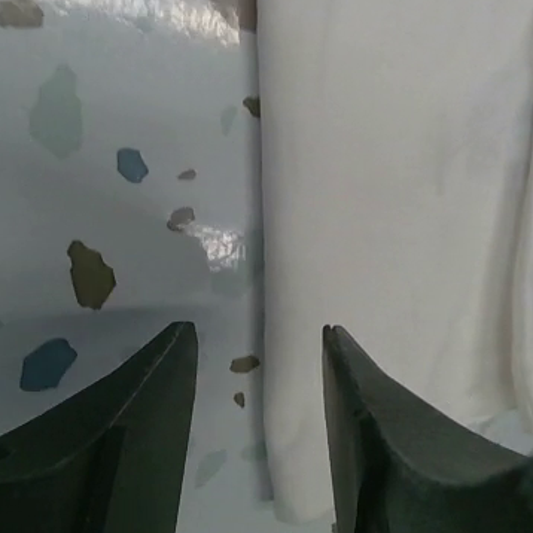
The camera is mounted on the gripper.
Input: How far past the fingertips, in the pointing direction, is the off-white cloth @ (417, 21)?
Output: Still 10 cm.
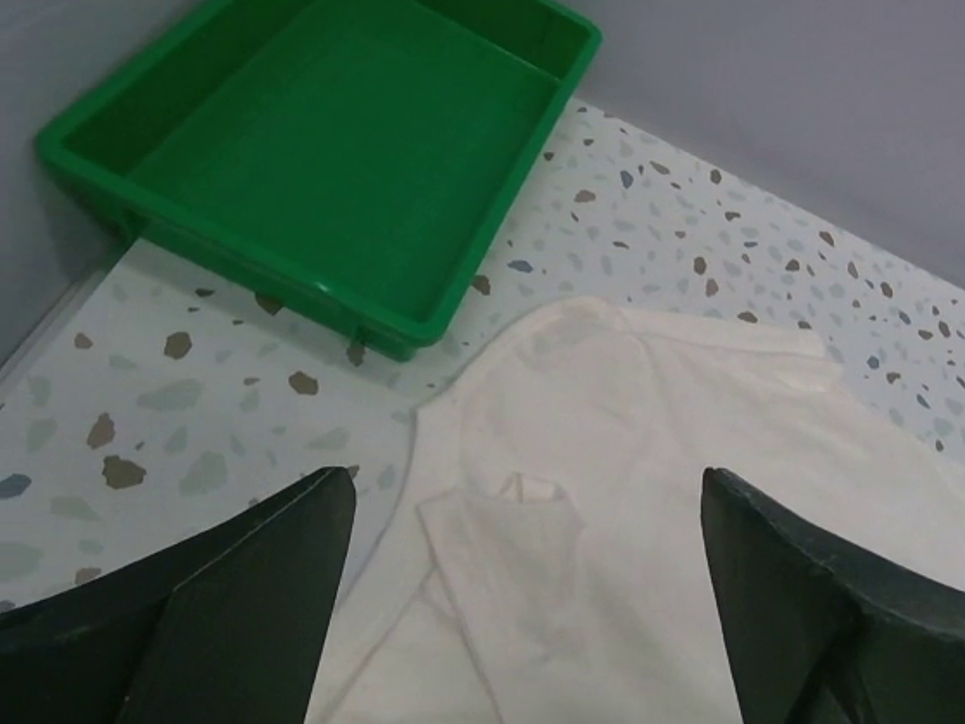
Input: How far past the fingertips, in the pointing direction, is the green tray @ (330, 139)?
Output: Still 39 cm.
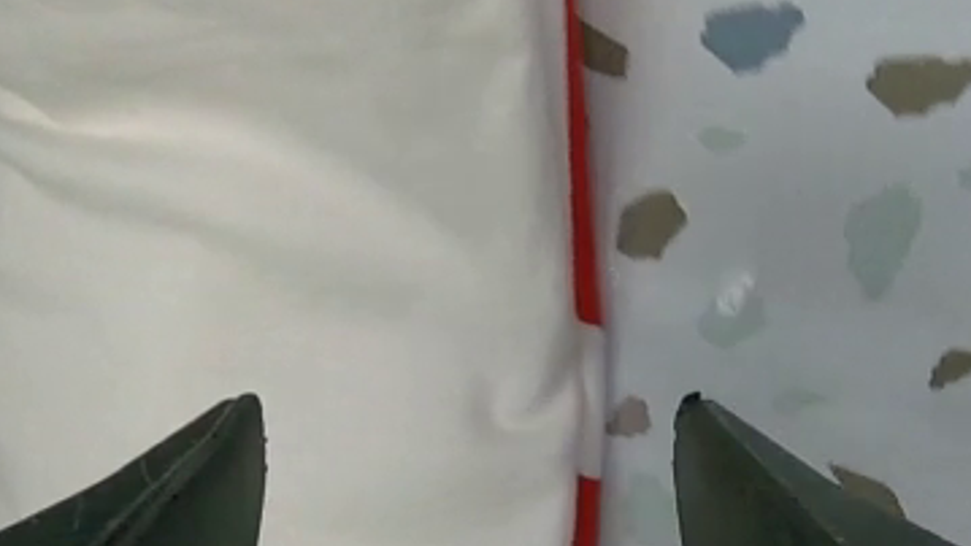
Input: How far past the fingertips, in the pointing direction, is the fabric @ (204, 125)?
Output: Still 11 cm.
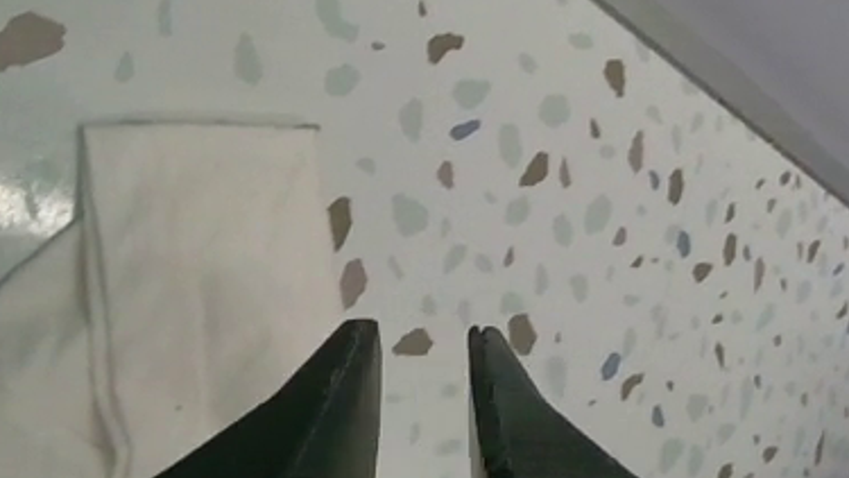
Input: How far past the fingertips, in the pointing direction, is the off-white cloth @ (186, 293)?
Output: Still 8 cm.
